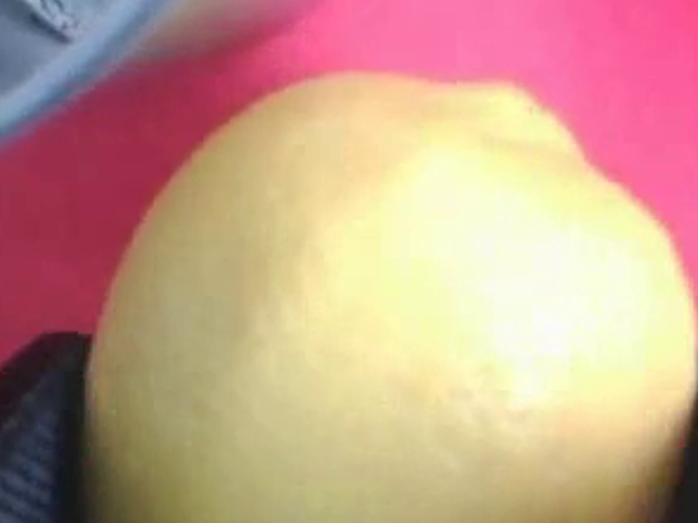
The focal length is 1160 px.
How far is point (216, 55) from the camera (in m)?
0.139
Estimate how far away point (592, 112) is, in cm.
13.6
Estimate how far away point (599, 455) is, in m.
0.093
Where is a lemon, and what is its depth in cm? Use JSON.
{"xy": [393, 370], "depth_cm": 8.9}
